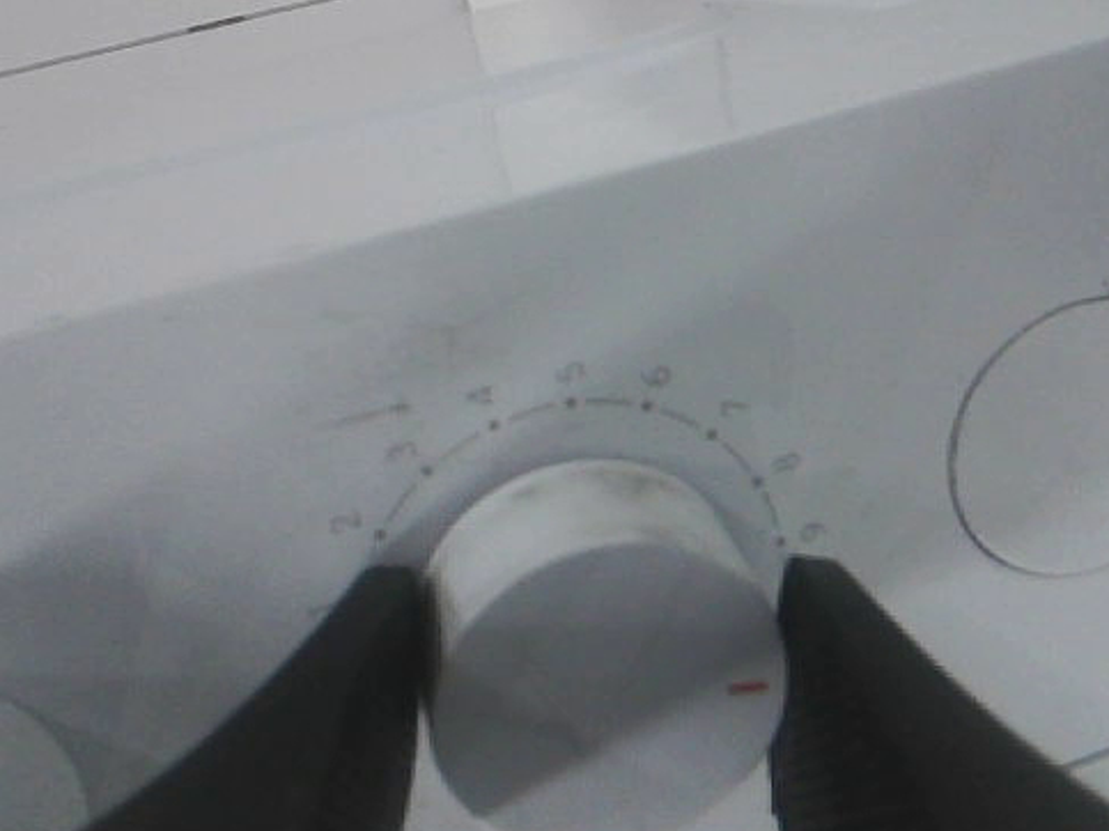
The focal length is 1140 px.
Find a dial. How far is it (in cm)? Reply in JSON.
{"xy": [591, 655], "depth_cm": 10.7}
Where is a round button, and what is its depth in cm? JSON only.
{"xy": [1084, 437], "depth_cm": 13.5}
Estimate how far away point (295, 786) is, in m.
0.08
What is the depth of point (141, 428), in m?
0.11
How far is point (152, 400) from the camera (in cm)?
11.2
